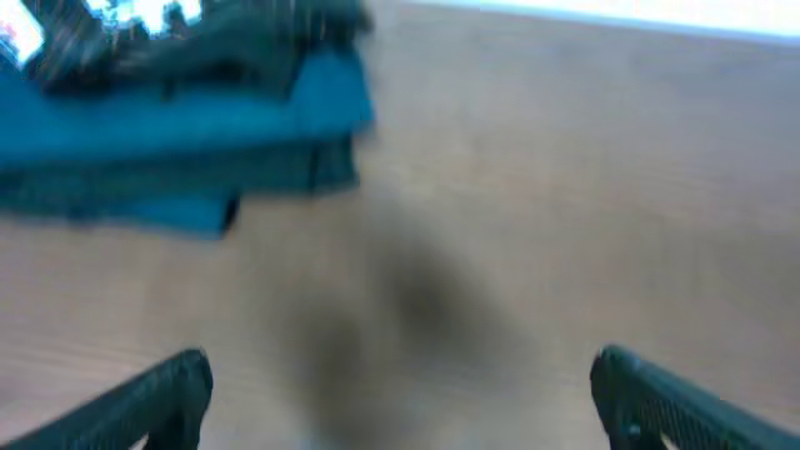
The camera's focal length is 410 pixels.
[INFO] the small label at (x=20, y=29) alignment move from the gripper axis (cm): left: 20.7, up: 7.2
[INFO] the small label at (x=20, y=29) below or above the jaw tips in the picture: above
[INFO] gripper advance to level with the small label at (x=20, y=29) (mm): 172
